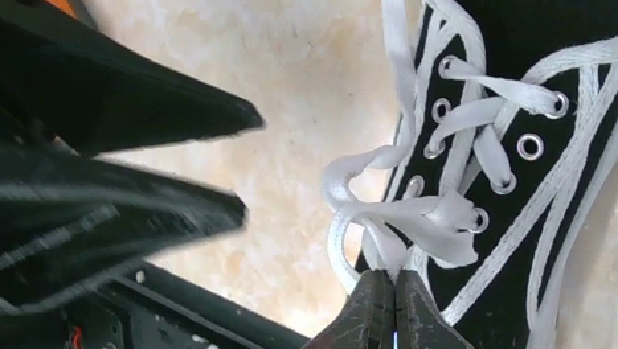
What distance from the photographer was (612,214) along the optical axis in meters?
0.213

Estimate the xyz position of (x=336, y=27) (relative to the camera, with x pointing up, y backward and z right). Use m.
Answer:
(0.073, -0.288, 0.015)

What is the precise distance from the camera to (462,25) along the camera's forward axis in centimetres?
19.5

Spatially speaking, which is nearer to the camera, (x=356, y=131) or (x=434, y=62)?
(x=434, y=62)

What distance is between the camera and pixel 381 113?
0.280 metres

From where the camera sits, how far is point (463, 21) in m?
0.195

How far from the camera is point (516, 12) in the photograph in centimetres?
18.3

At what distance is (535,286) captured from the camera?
0.607 ft

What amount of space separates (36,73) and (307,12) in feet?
0.462

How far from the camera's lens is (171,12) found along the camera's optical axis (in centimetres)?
37.2

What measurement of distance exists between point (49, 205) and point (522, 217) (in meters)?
0.140

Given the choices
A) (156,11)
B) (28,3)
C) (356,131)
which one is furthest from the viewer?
(156,11)

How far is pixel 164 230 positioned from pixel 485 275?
10.2 centimetres

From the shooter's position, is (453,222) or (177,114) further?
(177,114)

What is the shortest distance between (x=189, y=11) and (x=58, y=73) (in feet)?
0.573

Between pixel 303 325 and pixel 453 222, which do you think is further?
pixel 303 325

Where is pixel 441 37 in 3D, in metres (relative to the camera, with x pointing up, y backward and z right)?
(0.049, -0.203, 0.048)

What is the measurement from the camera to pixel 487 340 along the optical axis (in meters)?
0.185

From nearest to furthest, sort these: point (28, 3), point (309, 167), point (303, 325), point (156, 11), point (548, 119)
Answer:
point (548, 119) < point (28, 3) < point (309, 167) < point (303, 325) < point (156, 11)

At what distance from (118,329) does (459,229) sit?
37.7 cm

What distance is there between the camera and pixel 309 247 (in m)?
0.334

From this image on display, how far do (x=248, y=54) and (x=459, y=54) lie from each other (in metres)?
0.163

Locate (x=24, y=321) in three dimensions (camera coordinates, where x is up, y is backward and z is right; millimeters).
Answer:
(-122, -507, -229)
